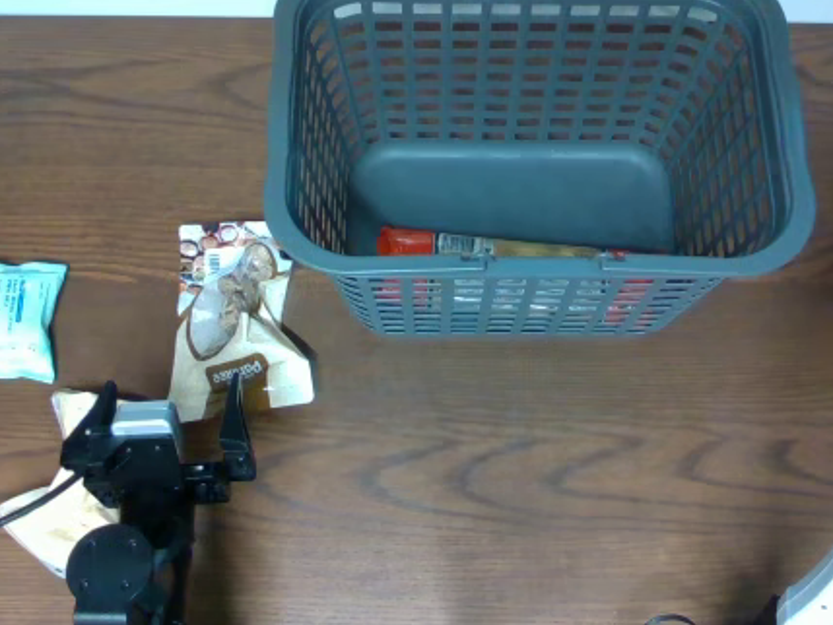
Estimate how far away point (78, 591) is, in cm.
57.6
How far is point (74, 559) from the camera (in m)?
0.59
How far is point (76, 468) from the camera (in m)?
0.71
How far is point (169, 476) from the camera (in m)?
0.68
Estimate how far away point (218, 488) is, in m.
0.71
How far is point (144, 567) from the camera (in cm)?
58.5
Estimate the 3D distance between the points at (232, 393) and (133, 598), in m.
0.20
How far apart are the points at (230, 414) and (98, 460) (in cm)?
10.5
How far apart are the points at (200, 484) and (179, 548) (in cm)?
5.2
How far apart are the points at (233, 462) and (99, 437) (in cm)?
12.3
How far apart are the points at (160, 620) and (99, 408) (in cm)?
18.4
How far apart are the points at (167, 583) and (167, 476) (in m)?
0.09
